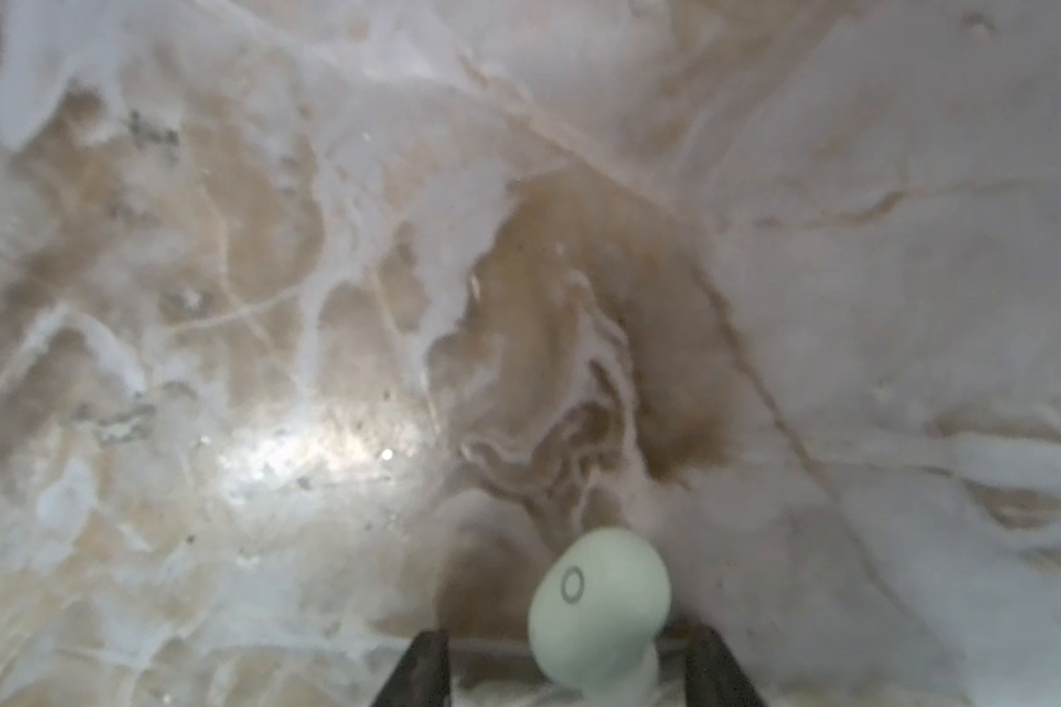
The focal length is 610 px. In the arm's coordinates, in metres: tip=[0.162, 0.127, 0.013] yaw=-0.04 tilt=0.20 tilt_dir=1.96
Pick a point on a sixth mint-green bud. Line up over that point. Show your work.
Sixth mint-green bud: pixel (596, 609)
Going straight down, the gripper lands at: (561, 663)
Error right in the image ≈ 0.005 m
Error up in the image ≈ 0.011 m
Image right, in the arm's axes = (cos(yaw), sin(yaw)) = (cos(-0.04), sin(-0.04)) = (0.999, -0.040)
Image up, in the arm's axes = (-sin(yaw), cos(yaw)) = (0.040, 0.999)
Move = error right × image right + error up × image up = 0.005 × (0.999, -0.040) + 0.011 × (0.040, 0.999) = (0.005, 0.011) m
New position = tip + move = (0.162, 0.127) + (0.005, 0.011) = (0.167, 0.138) m
Length of the move = √(0.005² + 0.011²) = 0.012 m
Lined up to begin with (within 0.02 m)? 0.012 < 0.02, so yes
